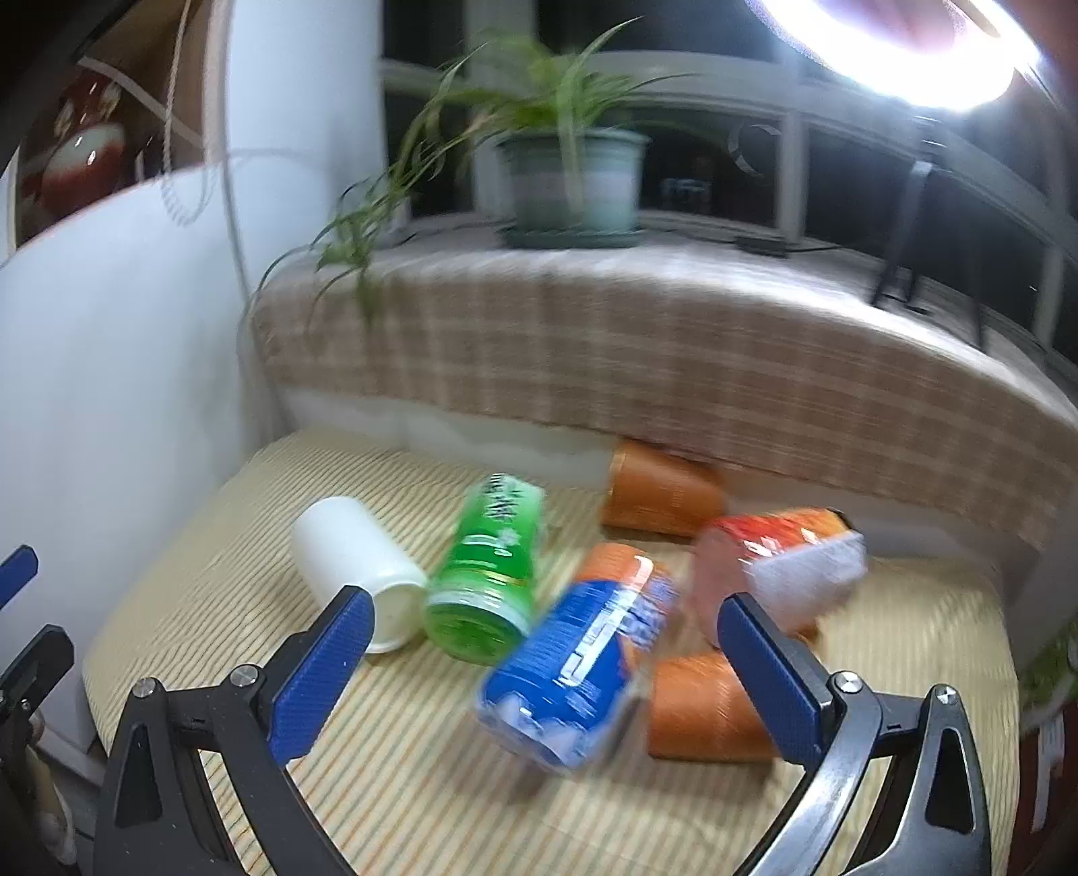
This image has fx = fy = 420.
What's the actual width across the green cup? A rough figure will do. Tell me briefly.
I'd estimate 2 inches.
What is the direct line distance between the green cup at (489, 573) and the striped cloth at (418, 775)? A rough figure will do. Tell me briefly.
About 5 inches.
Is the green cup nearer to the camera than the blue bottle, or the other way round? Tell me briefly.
Looks like the blue bottle.
